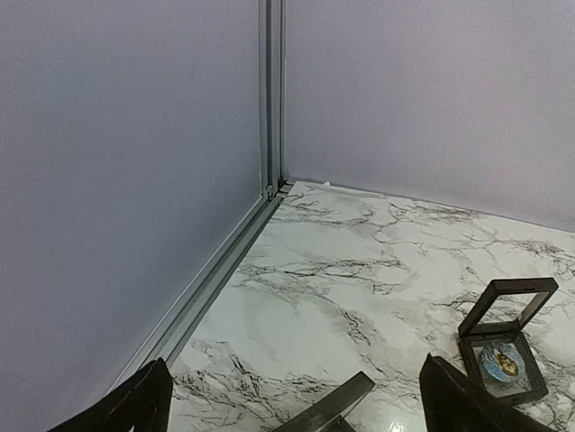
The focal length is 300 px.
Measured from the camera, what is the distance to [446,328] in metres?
0.234

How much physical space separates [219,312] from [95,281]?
0.111m

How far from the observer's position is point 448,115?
0.385 metres

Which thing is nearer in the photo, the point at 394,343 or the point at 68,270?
the point at 68,270

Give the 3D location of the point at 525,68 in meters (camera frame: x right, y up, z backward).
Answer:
(0.336, 0.211, -0.304)

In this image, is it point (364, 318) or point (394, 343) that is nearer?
point (394, 343)

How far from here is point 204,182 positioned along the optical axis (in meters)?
0.335

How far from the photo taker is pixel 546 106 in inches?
12.39

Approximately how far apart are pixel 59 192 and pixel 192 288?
0.169 metres

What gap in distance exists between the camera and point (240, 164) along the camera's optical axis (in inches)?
16.56

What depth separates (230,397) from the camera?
7.36 inches

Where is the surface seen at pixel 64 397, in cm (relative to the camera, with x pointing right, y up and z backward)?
(-16.2, -12.9, -15.1)

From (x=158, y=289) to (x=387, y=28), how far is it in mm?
432

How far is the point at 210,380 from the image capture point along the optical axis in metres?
0.198

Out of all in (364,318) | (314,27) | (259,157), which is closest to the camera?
(364,318)

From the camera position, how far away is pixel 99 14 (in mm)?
153

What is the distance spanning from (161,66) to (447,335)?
34.5 cm

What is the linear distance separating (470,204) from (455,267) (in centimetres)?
18.9

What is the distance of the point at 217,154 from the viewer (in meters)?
0.357

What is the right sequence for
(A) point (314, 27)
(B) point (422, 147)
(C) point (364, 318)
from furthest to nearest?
(B) point (422, 147), (A) point (314, 27), (C) point (364, 318)

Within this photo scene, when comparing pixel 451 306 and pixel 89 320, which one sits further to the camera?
pixel 451 306

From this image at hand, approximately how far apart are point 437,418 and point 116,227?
0.237 meters

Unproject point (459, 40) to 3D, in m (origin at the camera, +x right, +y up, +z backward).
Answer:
(0.235, 0.244, -0.326)
